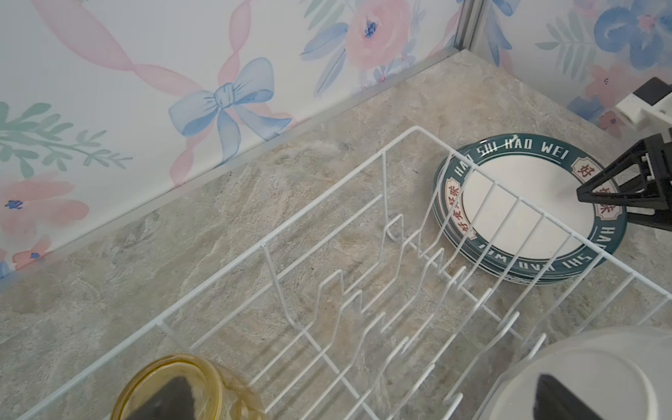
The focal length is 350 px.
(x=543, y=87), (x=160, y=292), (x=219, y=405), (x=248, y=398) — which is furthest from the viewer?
(x=543, y=87)

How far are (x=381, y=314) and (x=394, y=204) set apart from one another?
0.468ft

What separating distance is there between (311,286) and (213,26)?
11.52 inches

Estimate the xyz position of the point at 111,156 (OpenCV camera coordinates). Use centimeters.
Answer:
(-25.2, -5.8, 41.2)

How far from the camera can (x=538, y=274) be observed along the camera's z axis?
0.354m

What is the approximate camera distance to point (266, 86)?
487 mm

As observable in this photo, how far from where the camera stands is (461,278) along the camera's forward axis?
0.385m

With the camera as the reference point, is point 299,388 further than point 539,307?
No

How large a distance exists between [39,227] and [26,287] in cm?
6.0

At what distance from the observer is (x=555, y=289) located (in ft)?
1.232

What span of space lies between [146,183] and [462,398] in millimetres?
429

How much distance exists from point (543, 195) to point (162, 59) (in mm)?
479

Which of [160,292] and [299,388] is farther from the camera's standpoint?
[160,292]

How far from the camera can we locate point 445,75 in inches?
24.07

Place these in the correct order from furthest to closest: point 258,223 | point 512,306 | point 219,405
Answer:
1. point 258,223
2. point 512,306
3. point 219,405

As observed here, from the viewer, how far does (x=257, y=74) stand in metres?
0.465

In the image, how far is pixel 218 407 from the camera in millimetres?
223

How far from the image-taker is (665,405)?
179 millimetres

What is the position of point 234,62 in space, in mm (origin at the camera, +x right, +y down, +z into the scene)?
(-125, -172, 436)

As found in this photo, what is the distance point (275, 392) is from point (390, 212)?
22.6cm

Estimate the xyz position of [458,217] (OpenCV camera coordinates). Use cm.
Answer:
(14.8, 0.9, 40.6)

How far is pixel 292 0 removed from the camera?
1.427 feet

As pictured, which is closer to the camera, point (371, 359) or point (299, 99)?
point (371, 359)
